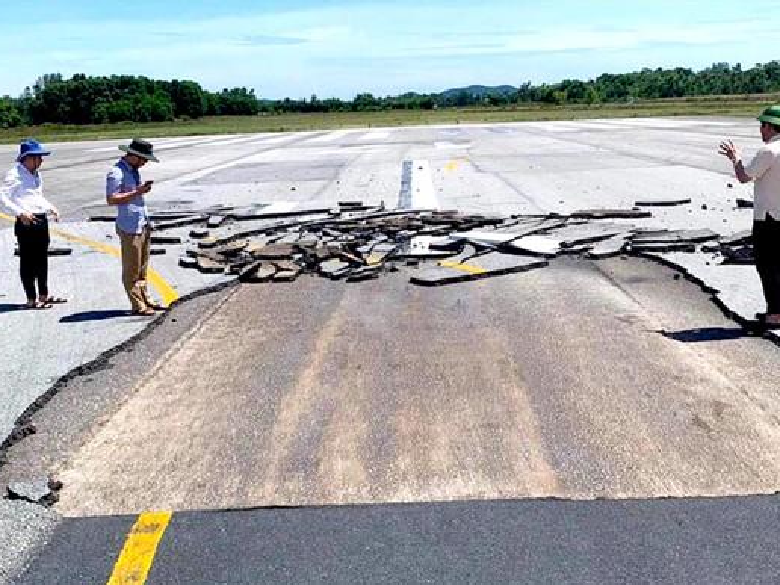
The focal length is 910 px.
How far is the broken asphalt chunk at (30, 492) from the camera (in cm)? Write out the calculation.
Edge pixels: (6, 486), (59, 497)
True size ≈ 32.9 cm
Apparent size = √((59 − 6)² + (497 − 486)²) = 54 px
Depth = focal length × true size ÷ apparent size = 910 × 32.9 ÷ 54 = 554.4 cm
